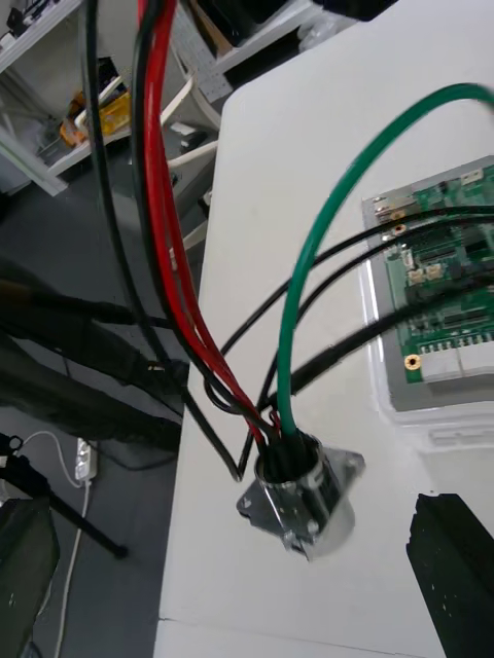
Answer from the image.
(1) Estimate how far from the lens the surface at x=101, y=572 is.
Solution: about 1358 millimetres
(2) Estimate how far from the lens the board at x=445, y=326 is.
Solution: about 221 millimetres
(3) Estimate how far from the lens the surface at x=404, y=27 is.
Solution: about 638 millimetres
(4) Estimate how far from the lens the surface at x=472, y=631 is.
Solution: about 77 millimetres
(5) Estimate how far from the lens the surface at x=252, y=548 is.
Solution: about 363 millimetres
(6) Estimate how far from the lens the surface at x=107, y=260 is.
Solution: about 2203 millimetres
